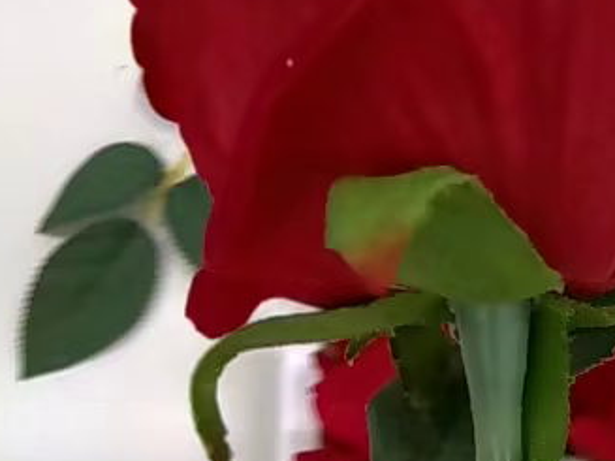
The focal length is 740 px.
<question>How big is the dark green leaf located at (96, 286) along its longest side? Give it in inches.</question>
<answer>2.8 in end to end.</answer>
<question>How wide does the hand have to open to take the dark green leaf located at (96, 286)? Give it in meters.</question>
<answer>0.043 m wide.</answer>
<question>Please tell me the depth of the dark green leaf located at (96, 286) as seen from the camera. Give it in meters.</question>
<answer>0.302 m or so.</answer>
